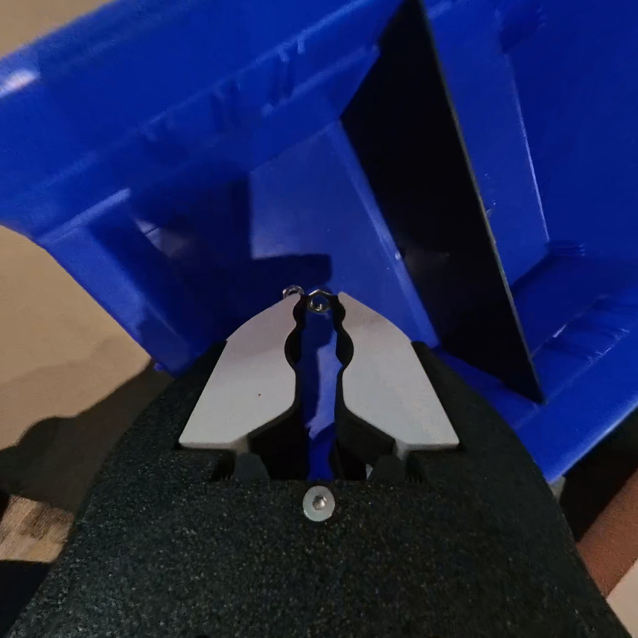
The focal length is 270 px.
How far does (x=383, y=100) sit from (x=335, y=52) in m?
0.04

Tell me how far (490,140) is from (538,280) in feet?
0.38

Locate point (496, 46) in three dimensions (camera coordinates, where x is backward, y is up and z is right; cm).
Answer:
(-17.7, 18.1, 11.8)

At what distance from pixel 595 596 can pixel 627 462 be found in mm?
347

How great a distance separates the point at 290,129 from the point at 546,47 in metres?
0.17

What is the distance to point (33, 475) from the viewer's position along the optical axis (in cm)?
15.6

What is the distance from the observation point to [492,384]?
0.580 ft

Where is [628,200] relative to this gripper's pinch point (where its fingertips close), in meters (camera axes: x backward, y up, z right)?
(-0.033, 0.067, 0.203)

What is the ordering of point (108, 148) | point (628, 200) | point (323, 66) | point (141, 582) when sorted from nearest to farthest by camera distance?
point (141, 582) < point (108, 148) < point (323, 66) < point (628, 200)

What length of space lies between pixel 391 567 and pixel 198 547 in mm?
31

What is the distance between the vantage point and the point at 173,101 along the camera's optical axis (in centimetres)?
7.5

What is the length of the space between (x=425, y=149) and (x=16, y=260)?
20.2 centimetres

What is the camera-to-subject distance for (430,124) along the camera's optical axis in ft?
0.36

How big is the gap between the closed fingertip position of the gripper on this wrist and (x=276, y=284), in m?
0.04

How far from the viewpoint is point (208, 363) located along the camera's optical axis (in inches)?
3.32

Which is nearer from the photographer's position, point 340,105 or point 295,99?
point 295,99

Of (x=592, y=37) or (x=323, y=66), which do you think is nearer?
(x=323, y=66)

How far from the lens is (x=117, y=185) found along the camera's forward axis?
0.300 feet

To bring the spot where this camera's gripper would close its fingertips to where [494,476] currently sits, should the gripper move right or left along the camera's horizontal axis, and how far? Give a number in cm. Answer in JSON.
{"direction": "right", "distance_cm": 3.7}

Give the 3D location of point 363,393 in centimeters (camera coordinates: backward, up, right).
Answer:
(-7.4, -2.1, 1.2)

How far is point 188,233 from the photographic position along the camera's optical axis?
148 mm

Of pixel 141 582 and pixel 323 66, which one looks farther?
pixel 323 66

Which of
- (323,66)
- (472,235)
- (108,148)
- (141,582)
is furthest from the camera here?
(472,235)

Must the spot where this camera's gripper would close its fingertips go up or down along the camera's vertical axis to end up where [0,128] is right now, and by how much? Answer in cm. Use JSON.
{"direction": "up", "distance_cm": 2.8}

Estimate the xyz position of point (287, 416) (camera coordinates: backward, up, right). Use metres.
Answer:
(-0.068, -0.025, -0.008)

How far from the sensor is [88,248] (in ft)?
0.32

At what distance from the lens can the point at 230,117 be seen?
3.74 inches
